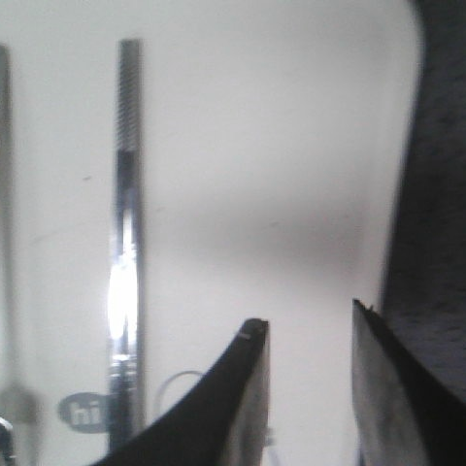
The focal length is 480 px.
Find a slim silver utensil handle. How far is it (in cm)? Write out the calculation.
Position in the image: (125, 279)
Opposite edges: (111, 245), (140, 245)
Size in pixels = 140 - 111 = 29 px
Actual size ≈ 1.2 cm
Depth = focal length × actual size / size in pixels = 480 × 1.2 / 29 = 19.9 cm
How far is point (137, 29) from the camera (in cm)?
18.1
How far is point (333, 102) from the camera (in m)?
0.18
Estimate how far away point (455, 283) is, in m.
0.19
